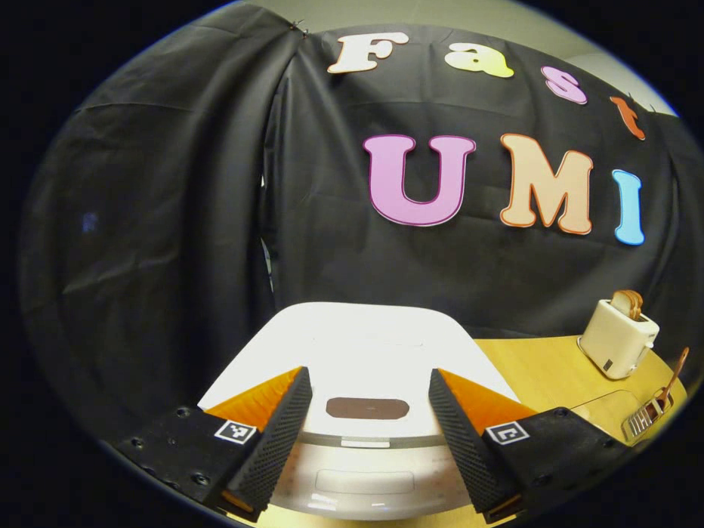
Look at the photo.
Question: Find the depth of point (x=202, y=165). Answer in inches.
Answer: 17.5 inches

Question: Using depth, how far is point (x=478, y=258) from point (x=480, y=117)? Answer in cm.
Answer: 45.9 centimeters

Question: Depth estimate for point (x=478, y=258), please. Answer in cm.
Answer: 57.6 centimeters

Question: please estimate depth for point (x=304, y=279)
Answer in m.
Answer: 0.714 meters

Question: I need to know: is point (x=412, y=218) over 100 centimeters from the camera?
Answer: nope

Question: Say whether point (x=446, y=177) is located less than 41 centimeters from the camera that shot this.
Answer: nope

